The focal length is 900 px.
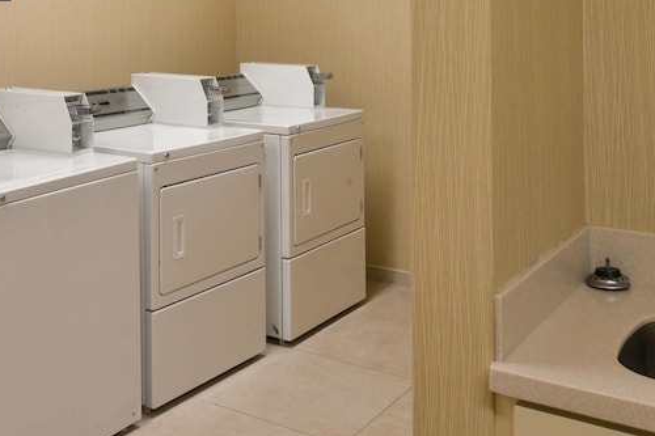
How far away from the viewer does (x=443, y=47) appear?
5.13 feet

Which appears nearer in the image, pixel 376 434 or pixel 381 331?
pixel 376 434

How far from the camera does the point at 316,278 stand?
4184mm

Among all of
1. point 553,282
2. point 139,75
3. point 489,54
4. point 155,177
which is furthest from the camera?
point 139,75

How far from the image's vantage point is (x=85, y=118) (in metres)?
3.19

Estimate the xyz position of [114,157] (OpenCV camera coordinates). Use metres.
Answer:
(-0.74, -0.21, 3.09)

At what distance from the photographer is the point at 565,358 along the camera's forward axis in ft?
5.35

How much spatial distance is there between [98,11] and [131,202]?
1.40 metres

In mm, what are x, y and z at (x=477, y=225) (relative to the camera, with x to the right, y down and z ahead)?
(250, 13, 1565)

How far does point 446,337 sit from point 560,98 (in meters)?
0.60

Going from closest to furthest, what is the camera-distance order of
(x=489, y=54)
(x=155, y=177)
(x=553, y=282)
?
1. (x=489, y=54)
2. (x=553, y=282)
3. (x=155, y=177)

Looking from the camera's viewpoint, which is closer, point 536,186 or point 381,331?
point 536,186

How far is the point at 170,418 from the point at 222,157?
1014mm

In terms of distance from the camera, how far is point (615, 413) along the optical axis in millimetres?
1477

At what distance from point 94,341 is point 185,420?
54cm

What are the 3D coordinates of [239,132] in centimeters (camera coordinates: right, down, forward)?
(-37, -35, 373)

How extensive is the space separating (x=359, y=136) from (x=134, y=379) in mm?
1781

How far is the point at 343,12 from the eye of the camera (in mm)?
4834

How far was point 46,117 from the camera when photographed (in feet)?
10.5

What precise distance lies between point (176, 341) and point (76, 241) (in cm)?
70

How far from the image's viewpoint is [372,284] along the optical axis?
4993mm

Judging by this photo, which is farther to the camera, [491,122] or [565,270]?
[565,270]

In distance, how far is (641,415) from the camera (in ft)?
4.79
